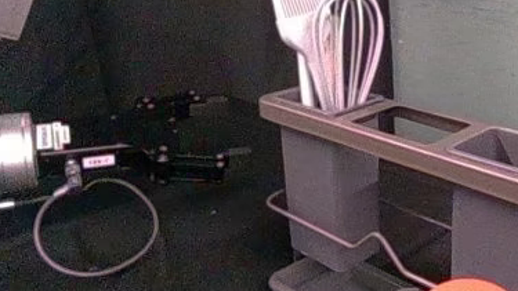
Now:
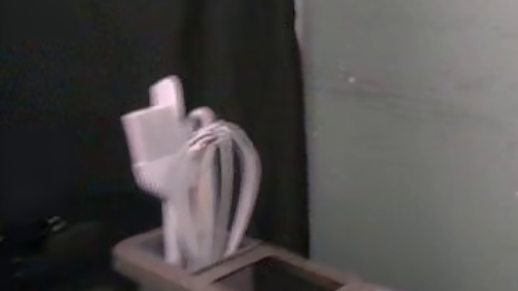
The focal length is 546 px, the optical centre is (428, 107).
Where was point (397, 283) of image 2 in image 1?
hidden
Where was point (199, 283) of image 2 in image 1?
[341, 121]
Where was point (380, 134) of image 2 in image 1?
[464, 38]
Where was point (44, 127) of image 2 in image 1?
[159, 31]
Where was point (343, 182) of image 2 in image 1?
[427, 87]
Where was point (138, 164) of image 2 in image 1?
[278, 21]
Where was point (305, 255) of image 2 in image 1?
hidden
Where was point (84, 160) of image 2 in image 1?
[194, 62]
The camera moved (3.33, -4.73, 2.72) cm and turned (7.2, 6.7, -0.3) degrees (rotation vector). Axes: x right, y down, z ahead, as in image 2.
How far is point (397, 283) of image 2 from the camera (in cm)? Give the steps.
In image 1: hidden, so can't triangulate
Estimated depth ≈ 97.5 cm
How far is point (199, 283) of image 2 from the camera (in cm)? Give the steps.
In image 1: (341, 121)
Lens distortion: small
Without the rotation = (341, 121) rotated by (-7.2, -6.7, 0.3) degrees = (272, 191)
Shift in y = 191 - 283 = -92 px
Pixels from centre = 191 - 107 = 84 px
Depth = (focal length × move down - pixels from centre × move ahead) / shift = (546 × (-4.73) - 84 × 2.72) / (-92) = (-2582.58 - 228.48) / (-92) = -2811.06 / (-92) = 30.6 cm
